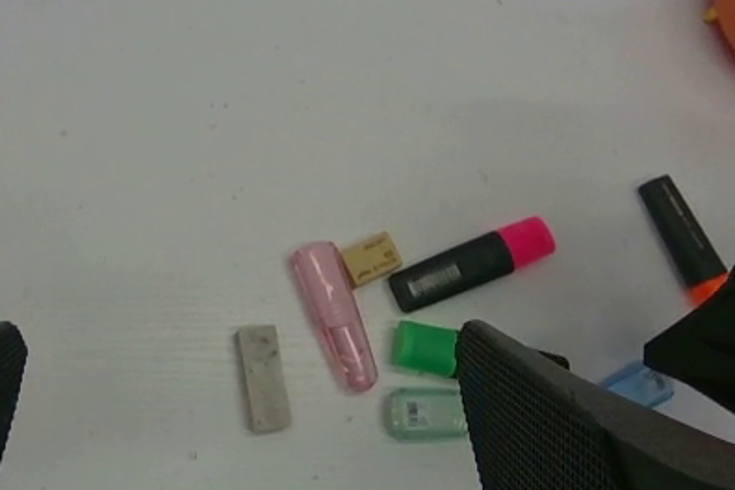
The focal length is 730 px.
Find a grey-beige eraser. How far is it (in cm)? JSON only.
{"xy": [270, 414], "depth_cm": 37.3}
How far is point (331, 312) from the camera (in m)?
0.395
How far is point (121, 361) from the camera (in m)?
0.374
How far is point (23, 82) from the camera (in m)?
0.408
